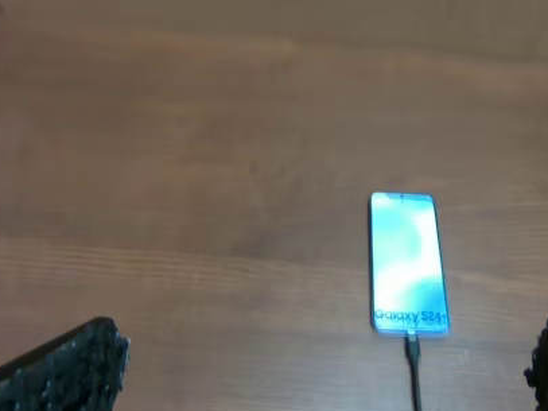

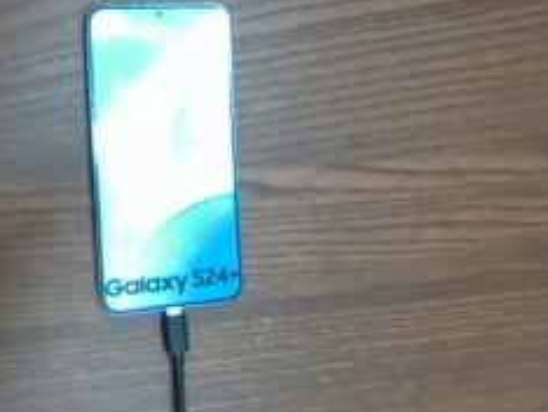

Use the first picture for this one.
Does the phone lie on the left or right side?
Right.

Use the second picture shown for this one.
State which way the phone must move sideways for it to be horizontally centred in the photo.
Right.

